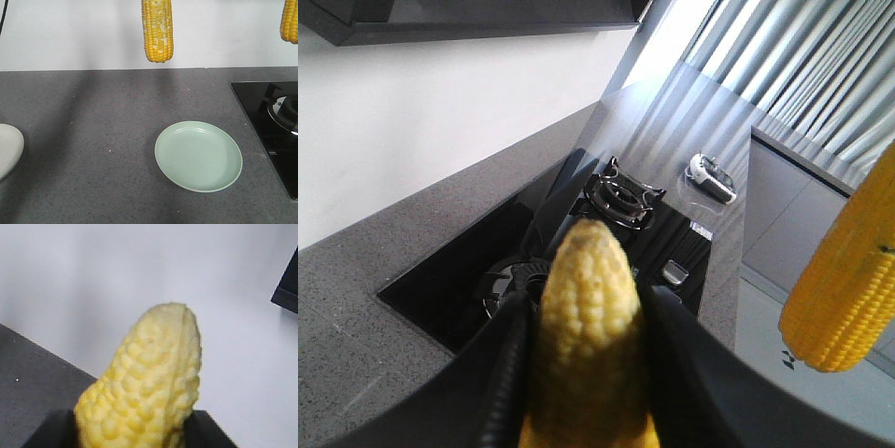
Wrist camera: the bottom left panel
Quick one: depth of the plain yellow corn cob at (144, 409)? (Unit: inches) approximately 4.2 in
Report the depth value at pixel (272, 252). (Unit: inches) approximately 20.5 in
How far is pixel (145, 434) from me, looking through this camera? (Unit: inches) approximately 4.1 in
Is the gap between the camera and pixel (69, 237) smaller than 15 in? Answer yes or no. no
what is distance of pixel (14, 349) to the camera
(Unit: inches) approximately 30.1 in
